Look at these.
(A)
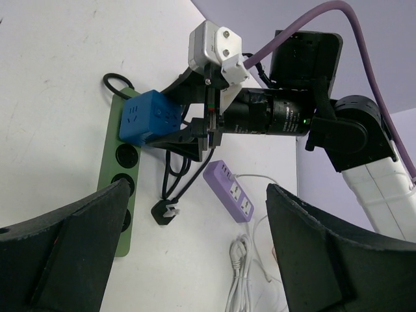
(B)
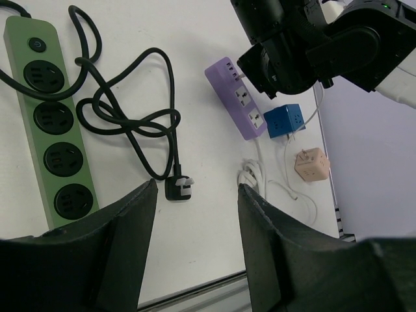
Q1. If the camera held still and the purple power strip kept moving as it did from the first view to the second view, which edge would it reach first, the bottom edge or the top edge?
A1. The top edge

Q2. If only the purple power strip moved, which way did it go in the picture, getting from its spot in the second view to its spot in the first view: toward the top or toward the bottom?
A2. Toward the bottom

